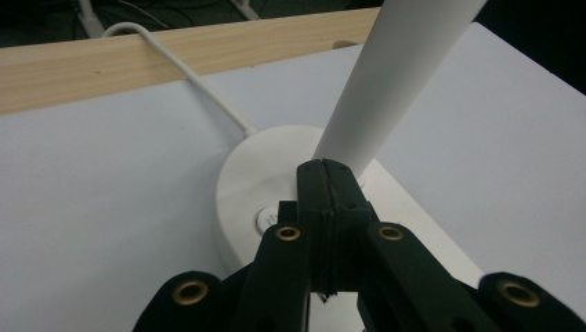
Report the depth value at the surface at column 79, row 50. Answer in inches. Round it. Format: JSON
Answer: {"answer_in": 10}
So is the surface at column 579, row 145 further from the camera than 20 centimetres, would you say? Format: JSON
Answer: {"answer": true}
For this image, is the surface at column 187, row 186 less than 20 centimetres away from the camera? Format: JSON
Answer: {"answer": true}
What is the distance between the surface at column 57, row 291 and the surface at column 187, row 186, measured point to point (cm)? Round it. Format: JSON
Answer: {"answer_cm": 7}
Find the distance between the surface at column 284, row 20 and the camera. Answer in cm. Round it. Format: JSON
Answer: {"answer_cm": 34}
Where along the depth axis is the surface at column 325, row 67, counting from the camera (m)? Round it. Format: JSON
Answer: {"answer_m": 0.28}
